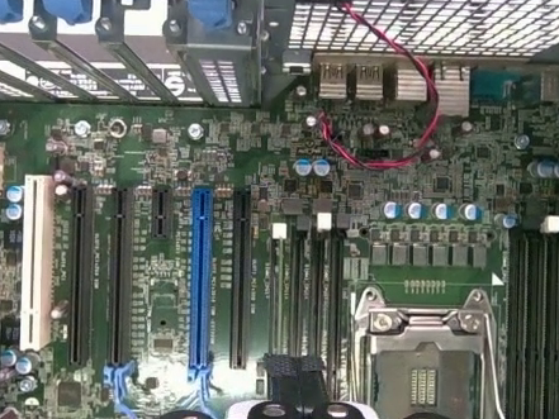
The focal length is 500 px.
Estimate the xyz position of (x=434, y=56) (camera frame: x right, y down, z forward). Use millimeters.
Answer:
(71, -71, 228)

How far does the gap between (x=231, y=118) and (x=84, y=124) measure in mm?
77

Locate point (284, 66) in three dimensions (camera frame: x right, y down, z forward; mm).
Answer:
(2, -68, 235)

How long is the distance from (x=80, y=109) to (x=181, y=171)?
0.063m

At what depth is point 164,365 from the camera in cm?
26.5

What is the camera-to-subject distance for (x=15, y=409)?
0.262 metres

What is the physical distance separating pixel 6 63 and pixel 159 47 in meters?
0.066

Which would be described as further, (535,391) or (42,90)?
(535,391)

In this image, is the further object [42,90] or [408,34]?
[42,90]

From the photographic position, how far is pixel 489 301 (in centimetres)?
27.0

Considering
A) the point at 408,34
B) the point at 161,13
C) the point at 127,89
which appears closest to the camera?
the point at 161,13

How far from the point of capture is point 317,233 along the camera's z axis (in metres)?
0.258

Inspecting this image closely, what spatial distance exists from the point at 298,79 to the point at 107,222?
0.126 meters

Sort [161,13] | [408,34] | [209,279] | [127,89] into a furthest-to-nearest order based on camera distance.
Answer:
[209,279] → [127,89] → [408,34] → [161,13]

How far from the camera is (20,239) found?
25.4cm

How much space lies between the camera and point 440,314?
0.265 m

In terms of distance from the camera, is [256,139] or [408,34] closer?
[408,34]

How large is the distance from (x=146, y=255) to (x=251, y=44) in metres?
0.147

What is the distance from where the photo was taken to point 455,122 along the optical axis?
0.868ft

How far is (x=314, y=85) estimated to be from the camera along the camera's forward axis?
0.260 m

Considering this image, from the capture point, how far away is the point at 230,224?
0.863ft

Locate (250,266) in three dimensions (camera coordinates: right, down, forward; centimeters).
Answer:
(-1.5, 3.0, 26.2)

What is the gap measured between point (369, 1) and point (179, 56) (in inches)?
2.63
